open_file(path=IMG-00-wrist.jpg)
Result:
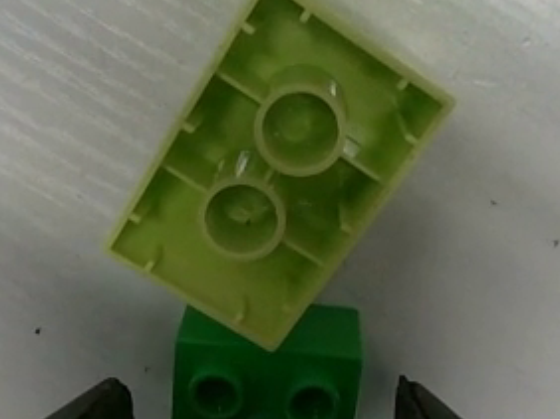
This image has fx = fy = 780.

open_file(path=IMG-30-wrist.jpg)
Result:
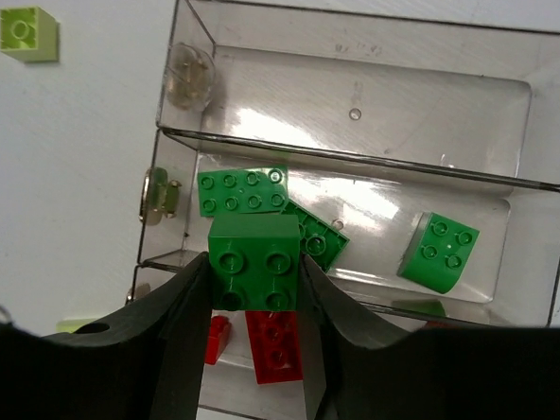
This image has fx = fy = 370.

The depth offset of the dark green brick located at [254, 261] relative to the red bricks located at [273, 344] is -111 millimeters.
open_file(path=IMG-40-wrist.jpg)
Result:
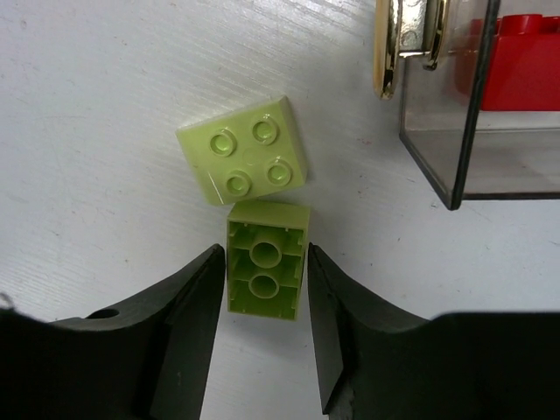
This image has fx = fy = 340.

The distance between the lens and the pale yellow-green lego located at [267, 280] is 146 millimeters.
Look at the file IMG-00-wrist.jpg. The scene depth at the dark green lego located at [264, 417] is 130 millimeters.
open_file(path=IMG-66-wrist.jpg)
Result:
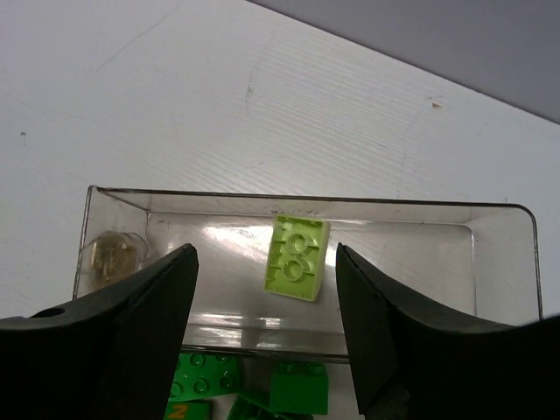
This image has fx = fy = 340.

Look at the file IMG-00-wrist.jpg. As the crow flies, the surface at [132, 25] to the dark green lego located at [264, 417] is 69 millimeters.
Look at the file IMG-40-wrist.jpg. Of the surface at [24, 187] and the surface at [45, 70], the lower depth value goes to the surface at [45, 70].
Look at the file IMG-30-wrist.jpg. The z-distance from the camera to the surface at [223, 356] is 272 millimeters.
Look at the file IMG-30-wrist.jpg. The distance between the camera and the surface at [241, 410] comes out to 235 millimeters.
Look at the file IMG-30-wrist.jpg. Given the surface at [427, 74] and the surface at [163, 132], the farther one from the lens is the surface at [427, 74].
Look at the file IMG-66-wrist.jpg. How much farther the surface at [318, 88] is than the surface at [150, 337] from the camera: 149 millimeters.
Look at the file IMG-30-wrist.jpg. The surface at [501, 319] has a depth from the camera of 220 millimeters.
